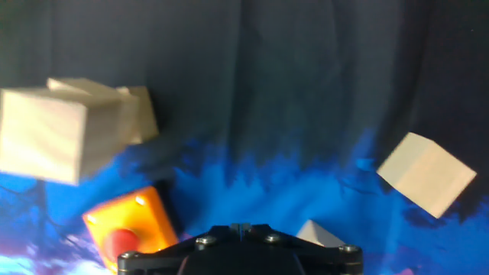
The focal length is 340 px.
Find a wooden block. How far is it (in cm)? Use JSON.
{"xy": [430, 176], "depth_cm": 35.3}
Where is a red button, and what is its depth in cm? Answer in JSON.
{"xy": [121, 241], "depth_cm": 34.9}
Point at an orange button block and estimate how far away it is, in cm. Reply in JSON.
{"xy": [127, 224], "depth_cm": 37.0}
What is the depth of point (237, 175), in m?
0.421
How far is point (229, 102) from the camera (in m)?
0.407
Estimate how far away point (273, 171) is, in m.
0.418
